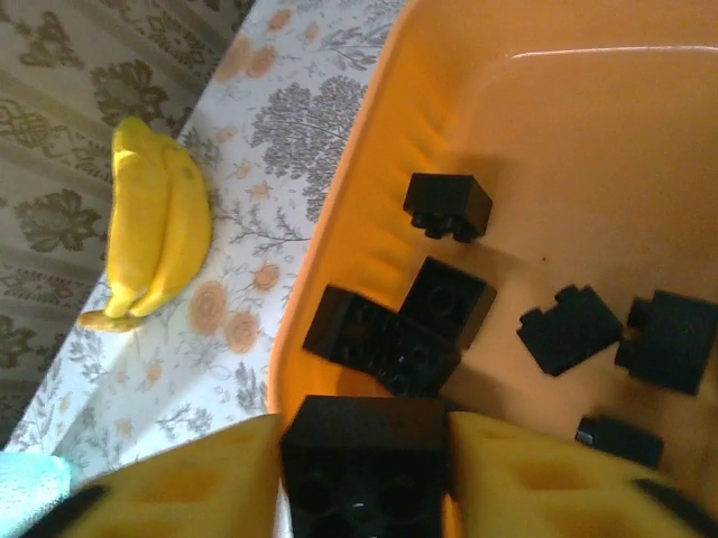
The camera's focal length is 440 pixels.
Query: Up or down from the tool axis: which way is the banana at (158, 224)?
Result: Down.
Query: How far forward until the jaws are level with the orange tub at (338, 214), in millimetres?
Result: 115 mm.
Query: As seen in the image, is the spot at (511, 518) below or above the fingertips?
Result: Below.
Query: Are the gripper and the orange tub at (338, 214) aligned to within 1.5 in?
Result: Yes.
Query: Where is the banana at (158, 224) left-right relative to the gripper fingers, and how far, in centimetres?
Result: 13.7 cm left.
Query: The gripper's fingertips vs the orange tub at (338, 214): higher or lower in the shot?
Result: Lower.
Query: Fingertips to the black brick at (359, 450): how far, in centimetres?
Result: 1.2 cm.
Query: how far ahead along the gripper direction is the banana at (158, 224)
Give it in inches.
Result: 8.3 in.
